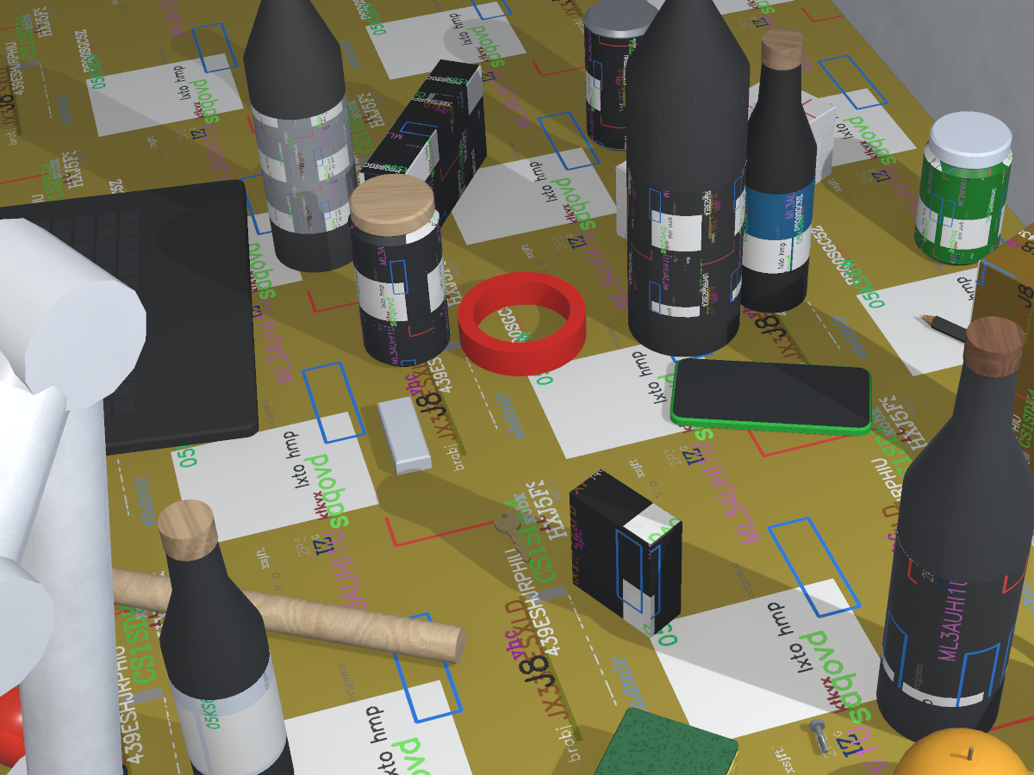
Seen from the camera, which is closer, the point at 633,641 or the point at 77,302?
the point at 77,302

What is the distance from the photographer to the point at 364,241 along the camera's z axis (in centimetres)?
137.0

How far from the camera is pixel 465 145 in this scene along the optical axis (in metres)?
1.60

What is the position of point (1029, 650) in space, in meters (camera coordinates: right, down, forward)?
(0.332, 0.170, 1.207)

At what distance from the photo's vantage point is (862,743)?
115.8cm

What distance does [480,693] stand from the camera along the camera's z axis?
1202 millimetres

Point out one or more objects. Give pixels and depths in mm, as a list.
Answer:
- bottle (778,182): 1394 mm
- block (404,436): 1368 mm

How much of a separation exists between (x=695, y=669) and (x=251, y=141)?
2.391ft

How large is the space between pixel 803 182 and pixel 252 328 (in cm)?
44.6

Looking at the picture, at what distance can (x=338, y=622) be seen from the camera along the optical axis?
4.009 ft

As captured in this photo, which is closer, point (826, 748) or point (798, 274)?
point (826, 748)

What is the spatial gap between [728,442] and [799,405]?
2.45 inches

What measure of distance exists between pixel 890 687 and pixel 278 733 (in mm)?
375

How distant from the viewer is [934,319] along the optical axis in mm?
1446

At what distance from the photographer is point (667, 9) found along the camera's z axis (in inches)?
50.51

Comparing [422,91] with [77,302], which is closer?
[77,302]

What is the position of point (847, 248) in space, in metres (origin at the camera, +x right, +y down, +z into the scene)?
(0.272, -0.115, 1.536)

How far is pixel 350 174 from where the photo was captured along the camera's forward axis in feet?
4.95
